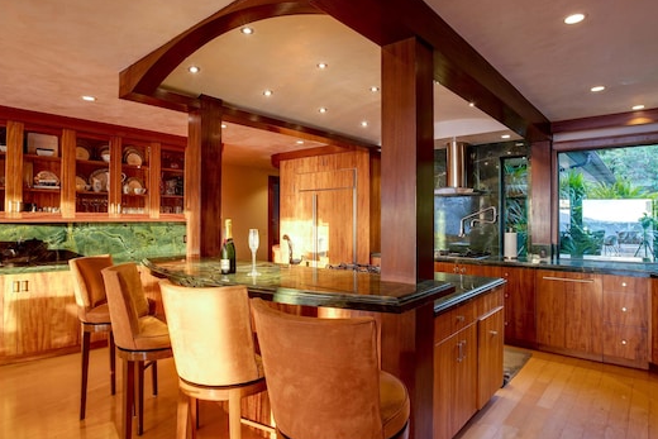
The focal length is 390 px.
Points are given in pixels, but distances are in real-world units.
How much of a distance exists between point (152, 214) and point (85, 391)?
2.68 meters

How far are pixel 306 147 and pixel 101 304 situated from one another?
159 inches

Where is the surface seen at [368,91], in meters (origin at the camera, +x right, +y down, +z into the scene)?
(0.36, -1.15, 3.47)

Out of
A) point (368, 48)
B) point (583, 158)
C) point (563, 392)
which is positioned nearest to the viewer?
point (368, 48)

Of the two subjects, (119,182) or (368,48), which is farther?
(119,182)

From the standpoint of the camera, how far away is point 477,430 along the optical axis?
2.51m

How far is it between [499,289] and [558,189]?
242 cm

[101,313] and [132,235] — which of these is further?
[132,235]

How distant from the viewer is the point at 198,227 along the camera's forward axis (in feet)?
10.5

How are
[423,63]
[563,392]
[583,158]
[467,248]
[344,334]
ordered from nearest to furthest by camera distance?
[344,334]
[423,63]
[563,392]
[583,158]
[467,248]

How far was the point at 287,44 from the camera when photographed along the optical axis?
253 cm

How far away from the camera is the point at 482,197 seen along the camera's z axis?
5123 mm

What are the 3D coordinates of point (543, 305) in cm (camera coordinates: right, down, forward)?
(223, 89, 397)

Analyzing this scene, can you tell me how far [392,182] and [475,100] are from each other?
147 centimetres

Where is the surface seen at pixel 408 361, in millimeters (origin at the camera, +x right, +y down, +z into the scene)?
(374, 667, 1825)

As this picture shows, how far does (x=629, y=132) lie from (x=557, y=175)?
0.81m

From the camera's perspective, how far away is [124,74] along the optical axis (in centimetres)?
294

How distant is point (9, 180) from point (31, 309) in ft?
4.34

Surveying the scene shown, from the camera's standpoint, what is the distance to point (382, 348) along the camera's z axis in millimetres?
1910

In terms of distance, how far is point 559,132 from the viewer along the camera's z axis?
4328mm

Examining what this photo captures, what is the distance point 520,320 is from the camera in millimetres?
4115

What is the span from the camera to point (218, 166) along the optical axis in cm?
334

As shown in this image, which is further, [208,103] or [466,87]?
[208,103]
